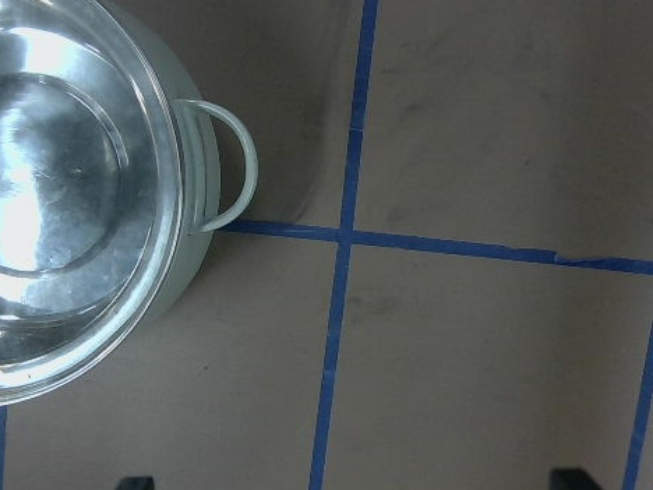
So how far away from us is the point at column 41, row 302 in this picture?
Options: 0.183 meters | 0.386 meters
0.386 meters
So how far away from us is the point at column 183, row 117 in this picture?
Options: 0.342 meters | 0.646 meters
0.342 meters
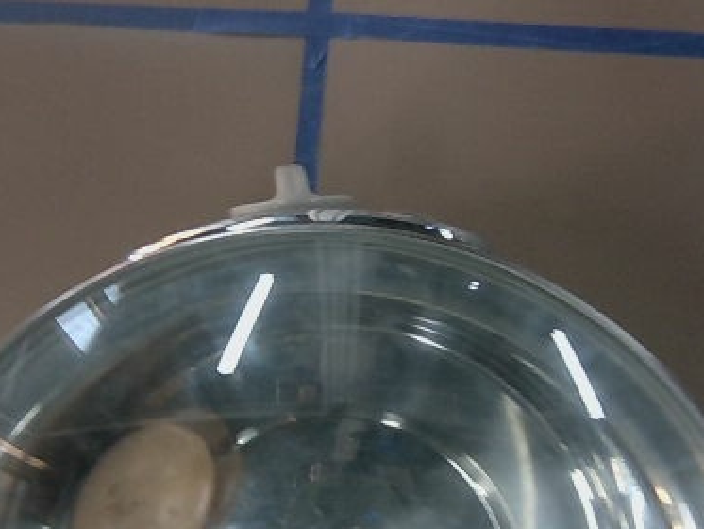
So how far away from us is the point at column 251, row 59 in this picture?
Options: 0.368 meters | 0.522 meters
0.368 meters
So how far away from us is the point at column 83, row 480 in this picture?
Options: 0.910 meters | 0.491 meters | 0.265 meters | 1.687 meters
0.265 meters
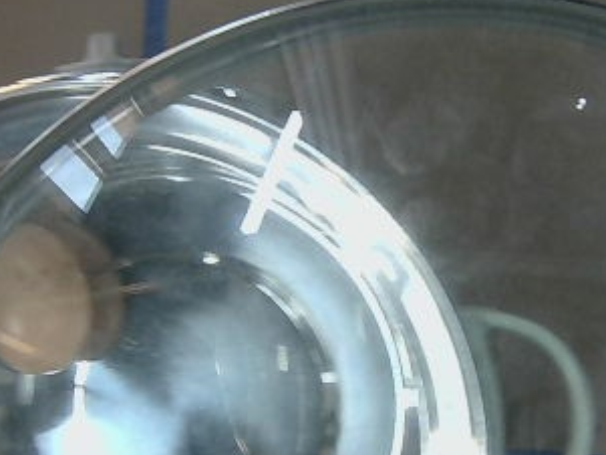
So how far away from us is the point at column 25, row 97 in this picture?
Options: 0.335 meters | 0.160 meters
0.335 meters
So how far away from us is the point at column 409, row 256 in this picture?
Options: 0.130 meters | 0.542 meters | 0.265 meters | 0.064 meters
0.265 meters
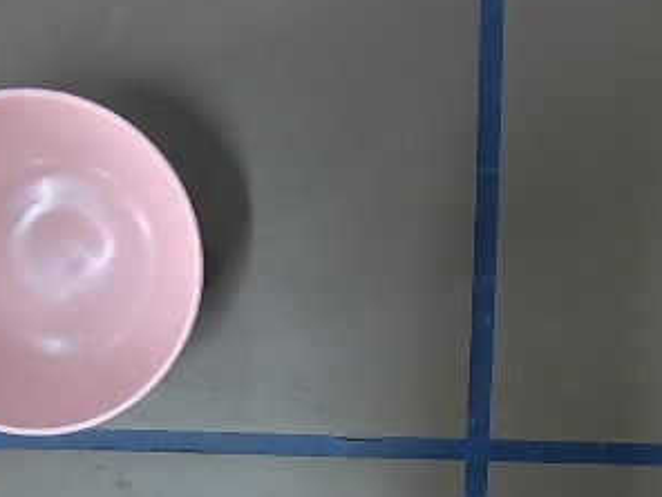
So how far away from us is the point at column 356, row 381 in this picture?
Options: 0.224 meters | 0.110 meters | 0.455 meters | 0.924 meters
0.455 meters
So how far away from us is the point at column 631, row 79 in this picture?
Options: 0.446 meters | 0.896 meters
0.446 meters
